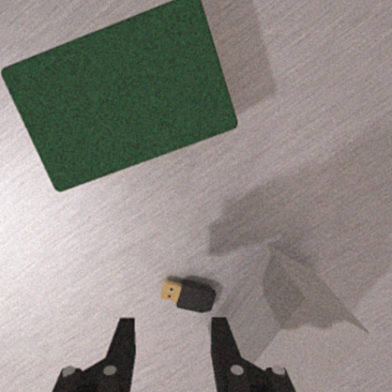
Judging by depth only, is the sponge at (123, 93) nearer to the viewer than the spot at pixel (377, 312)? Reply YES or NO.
YES
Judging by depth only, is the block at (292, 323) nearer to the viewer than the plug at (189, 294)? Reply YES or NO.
YES
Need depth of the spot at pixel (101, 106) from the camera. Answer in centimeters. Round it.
It's about 16 cm away.
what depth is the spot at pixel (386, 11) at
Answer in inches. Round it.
Roughly 8 in from the viewpoint.
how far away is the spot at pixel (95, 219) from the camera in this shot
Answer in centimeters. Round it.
Approximately 21 cm.
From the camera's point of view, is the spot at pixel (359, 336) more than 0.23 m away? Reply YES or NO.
NO
